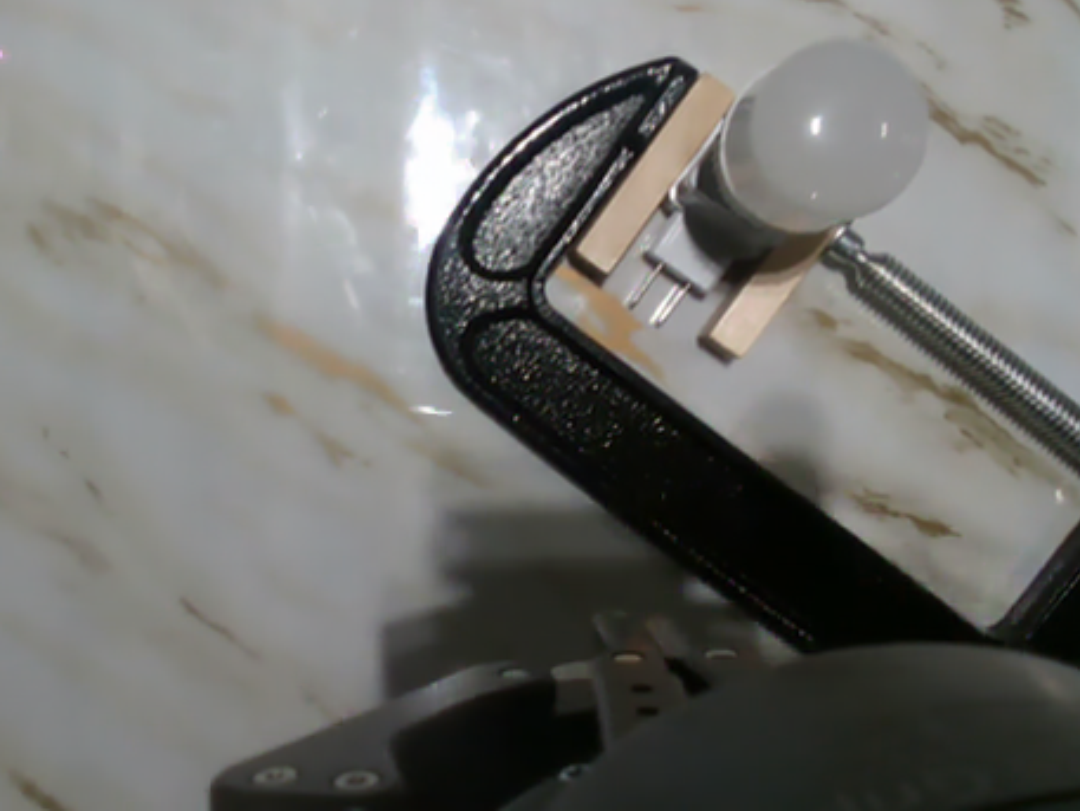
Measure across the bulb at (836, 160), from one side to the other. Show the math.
Physical size ≈ 4.6 cm
Edges: (776, 69), (870, 211)
Size in pixels = √((870 - 776)² + (211 - 69)²) = 170 px
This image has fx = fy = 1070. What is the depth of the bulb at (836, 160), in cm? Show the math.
Distance from the camera = focal length × physical size / size in pixels = 1070 × 4.6 / 170 = 29.0 cm
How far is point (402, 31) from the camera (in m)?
0.395
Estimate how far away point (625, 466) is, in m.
0.392
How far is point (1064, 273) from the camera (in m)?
0.401
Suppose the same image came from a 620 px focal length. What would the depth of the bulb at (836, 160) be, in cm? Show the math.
Distance from the camera = focal length × physical size / size in pixels = 620 × 4.6 / 170 = 16.8 cm
